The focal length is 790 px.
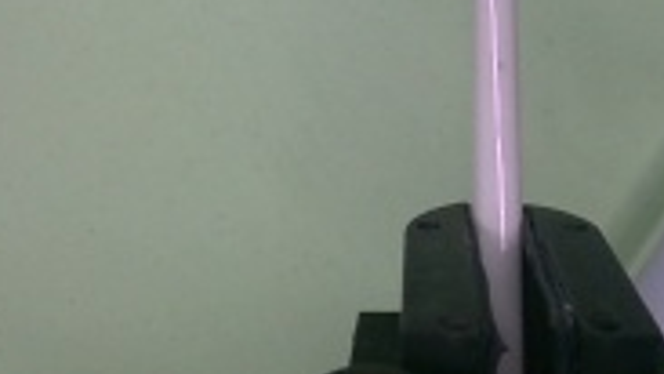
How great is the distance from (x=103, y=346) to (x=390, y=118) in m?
0.076

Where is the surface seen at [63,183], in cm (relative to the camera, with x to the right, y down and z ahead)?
(-5.6, 0.0, 17.6)

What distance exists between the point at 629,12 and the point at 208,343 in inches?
4.27

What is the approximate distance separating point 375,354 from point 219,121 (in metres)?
0.096

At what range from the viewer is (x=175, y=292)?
0.168 metres

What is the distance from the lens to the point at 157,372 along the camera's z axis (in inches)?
6.56

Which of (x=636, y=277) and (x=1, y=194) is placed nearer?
(x=636, y=277)

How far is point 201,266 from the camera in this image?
0.167m

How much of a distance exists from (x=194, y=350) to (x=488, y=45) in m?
0.096

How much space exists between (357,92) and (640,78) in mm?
57

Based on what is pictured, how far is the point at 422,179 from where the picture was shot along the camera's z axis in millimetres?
159

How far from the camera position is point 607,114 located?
15.2cm

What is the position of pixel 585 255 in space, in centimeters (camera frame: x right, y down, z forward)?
(2.9, 0.8, 8.7)

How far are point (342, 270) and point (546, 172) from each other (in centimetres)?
4.5

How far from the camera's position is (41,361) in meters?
0.172

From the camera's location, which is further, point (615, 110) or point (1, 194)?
point (1, 194)

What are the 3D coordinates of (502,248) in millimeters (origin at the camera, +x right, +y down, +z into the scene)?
(21, 8, 96)

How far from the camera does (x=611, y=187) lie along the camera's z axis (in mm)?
150

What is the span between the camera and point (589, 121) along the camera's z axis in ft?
0.501

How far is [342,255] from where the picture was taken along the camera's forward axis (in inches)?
6.33
